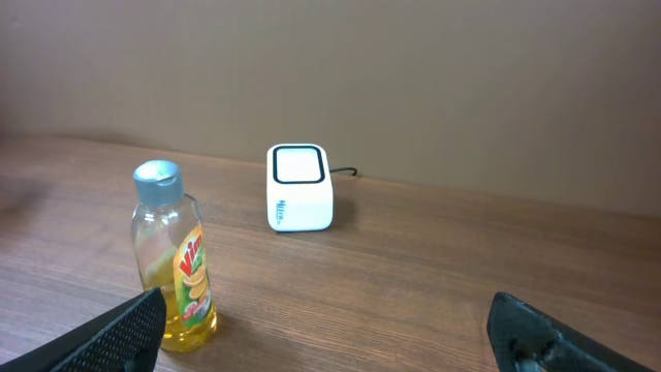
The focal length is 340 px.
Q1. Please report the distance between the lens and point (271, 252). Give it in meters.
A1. About 0.418 m.

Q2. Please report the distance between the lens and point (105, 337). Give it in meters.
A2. About 0.070 m.

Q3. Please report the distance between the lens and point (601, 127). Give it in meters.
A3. About 0.499 m.

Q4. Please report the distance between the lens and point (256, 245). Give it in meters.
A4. About 0.431 m.

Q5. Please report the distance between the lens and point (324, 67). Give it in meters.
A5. About 0.570 m.

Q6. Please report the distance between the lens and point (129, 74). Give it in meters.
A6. About 0.679 m.

